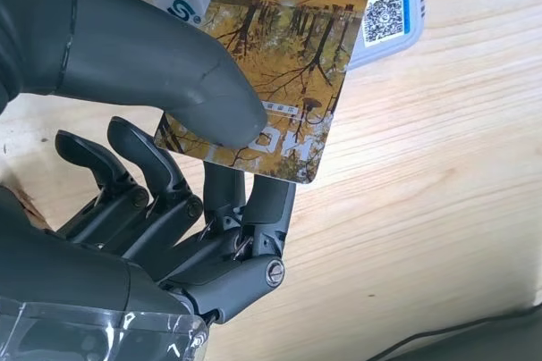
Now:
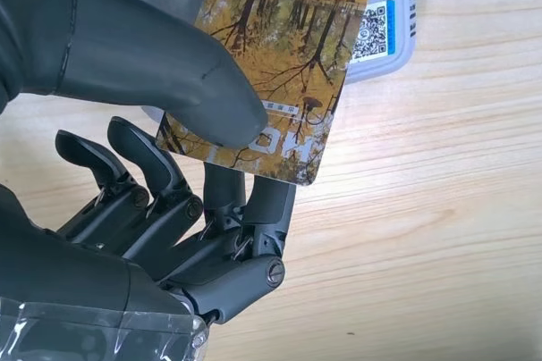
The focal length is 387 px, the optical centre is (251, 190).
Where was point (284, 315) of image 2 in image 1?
[314, 285]
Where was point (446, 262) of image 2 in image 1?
[451, 217]
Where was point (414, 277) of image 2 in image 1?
[425, 234]
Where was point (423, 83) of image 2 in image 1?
[424, 58]
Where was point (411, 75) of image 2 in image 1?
[415, 51]
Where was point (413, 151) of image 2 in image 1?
[419, 119]
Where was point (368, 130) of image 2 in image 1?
[380, 104]
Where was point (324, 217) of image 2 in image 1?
[346, 187]
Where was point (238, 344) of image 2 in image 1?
[273, 318]
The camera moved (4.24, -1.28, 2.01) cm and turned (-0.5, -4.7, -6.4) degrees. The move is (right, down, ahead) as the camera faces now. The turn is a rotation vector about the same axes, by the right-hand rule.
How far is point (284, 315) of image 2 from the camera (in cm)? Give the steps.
Same point in image 1: (314, 285)
Lens distortion: small
Without the rotation = (314, 285) rotated by (0.5, 4.7, 6.4) degrees = (336, 291)
Parallax in x = 336 - 284 = 52 px
Pixels from centre = 336 - 251 = 85 px
Depth = (focal length × move right - pixels from centre × move ahead) / parallax = (387 × 4.24 - 85 × 2.01) / 52 = (1640.88 - 170.85) / 52 = 1470.03 / 52 = 28.3 cm
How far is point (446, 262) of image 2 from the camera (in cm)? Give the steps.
Same point in image 1: (451, 217)
Lens distortion: small
Without the rotation = (451, 217) rotated by (0.5, 4.7, 6.4) degrees = (488, 240)
Parallax in x = 488 - 446 = 42 px
Pixels from centre = 488 - 251 = 237 px
Depth = (focal length × move right - pixels from centre × move ahead) / parallax = (387 × 4.24 - 237 × 2.01) / 42 = (1640.88 - 476.37) / 42 = 1164.51 / 42 = 27.7 cm
